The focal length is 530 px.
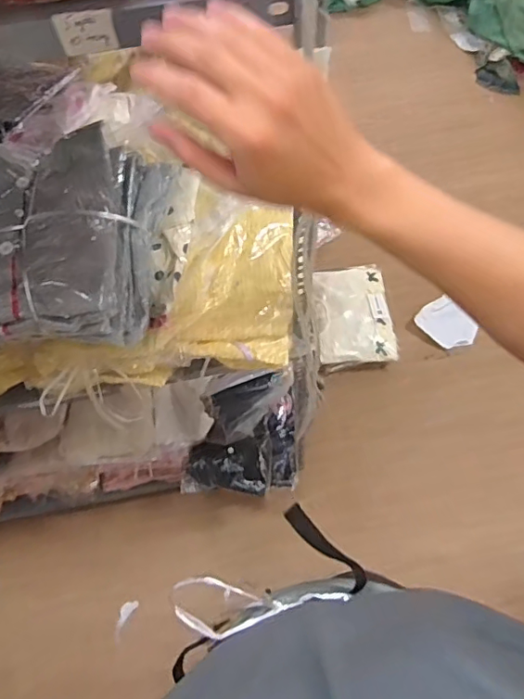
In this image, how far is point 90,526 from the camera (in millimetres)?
1644

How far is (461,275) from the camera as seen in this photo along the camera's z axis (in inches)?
13.28

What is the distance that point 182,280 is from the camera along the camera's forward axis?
785mm

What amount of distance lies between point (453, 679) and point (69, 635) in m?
1.59

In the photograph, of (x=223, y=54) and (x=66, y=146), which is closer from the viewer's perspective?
(x=223, y=54)

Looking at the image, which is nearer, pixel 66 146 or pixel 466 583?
pixel 66 146

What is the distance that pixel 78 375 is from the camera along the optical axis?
0.83 metres

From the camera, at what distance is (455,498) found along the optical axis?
1789 millimetres

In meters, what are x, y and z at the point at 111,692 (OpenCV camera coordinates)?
(-0.403, 0.904, 1.594)

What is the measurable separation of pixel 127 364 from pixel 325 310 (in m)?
1.07

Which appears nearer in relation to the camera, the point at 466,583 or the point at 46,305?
the point at 46,305

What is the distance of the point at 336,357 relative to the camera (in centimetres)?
176.7

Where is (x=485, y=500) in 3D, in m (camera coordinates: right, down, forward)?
(0.702, 0.460, 1.750)

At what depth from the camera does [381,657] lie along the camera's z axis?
0.33 m

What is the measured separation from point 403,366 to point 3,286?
1.41 meters

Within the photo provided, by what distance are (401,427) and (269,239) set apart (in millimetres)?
1170

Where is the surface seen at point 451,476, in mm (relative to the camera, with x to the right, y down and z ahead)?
(612, 399, 1791)

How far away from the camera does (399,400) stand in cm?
183.0

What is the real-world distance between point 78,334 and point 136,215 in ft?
0.59

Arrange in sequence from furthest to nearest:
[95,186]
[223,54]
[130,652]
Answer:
1. [130,652]
2. [95,186]
3. [223,54]

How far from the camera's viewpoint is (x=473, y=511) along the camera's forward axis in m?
1.77

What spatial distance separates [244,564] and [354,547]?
15.04 inches

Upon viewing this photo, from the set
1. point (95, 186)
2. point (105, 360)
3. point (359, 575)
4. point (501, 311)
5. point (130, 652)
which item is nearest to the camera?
point (501, 311)
